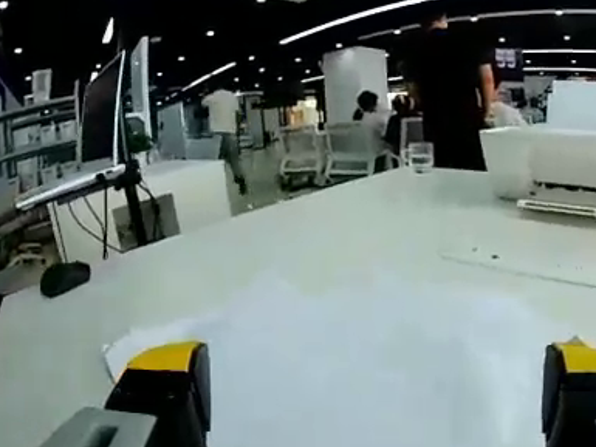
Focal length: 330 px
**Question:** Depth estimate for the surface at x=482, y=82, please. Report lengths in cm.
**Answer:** ~146.3 cm

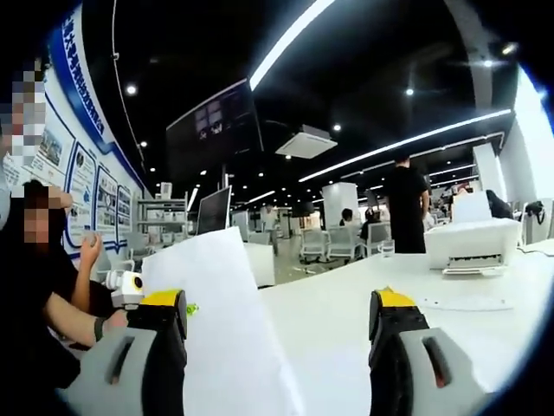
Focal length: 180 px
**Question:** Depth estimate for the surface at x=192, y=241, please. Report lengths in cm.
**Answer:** ~27.1 cm

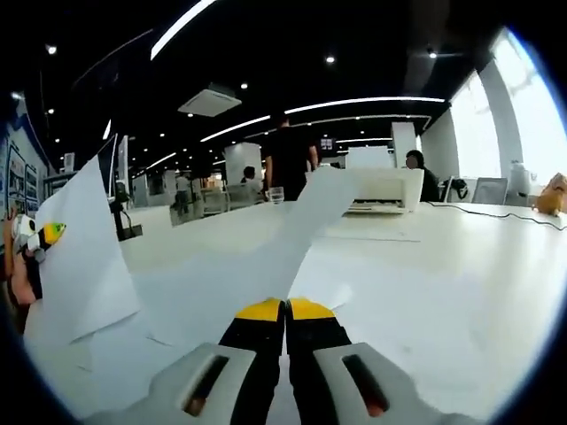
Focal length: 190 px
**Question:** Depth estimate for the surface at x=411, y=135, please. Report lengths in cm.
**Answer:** ~411.0 cm

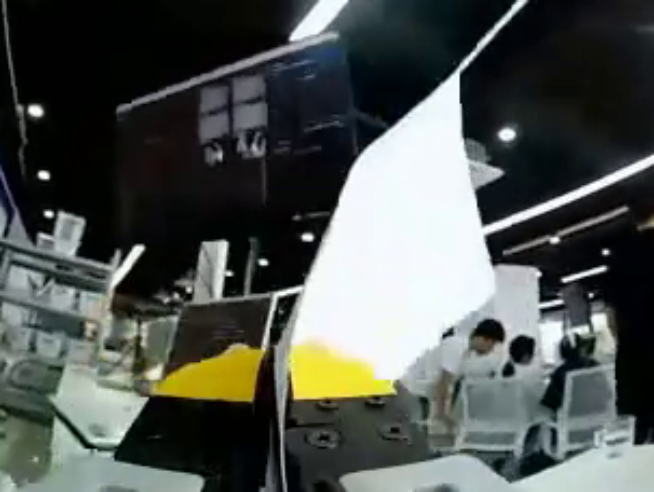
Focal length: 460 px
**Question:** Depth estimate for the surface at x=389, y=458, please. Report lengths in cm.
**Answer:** ~7.6 cm

